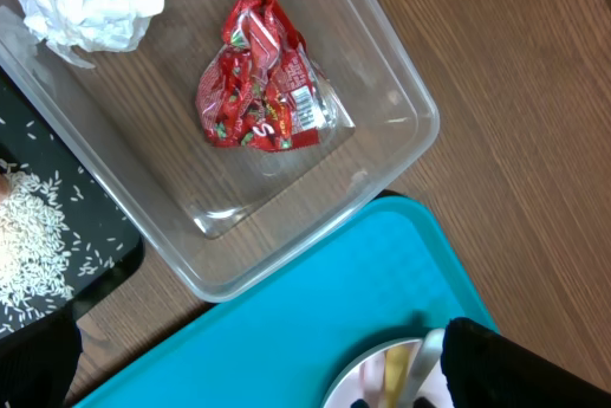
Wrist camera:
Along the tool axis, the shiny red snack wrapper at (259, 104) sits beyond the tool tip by 22 centimeters.
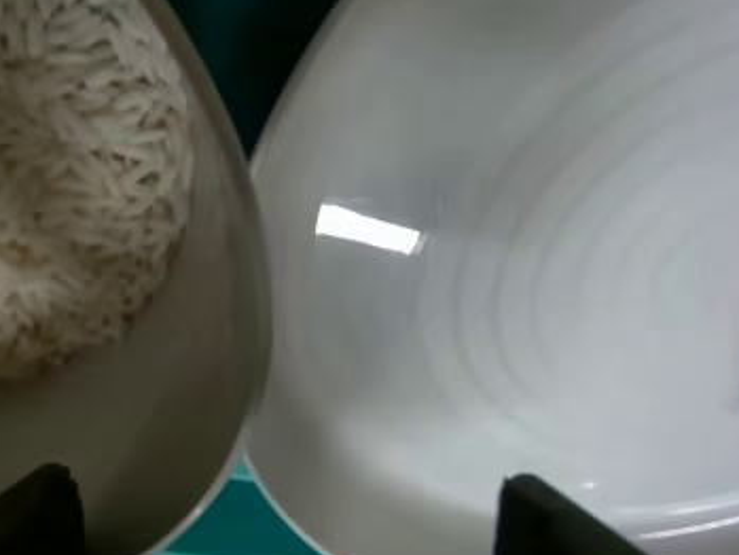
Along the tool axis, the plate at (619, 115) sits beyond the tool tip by 3 centimeters.
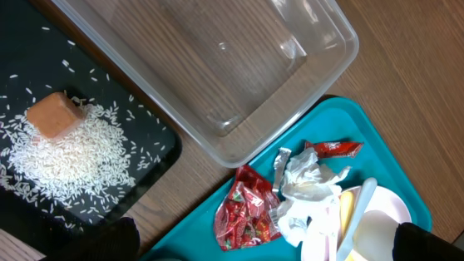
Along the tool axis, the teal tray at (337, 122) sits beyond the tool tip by 28 centimeters.
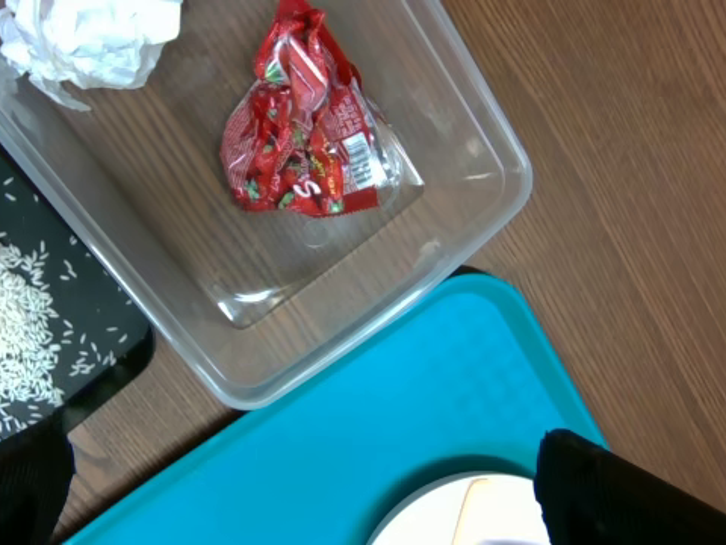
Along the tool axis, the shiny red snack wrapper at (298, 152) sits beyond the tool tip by 22 centimeters.
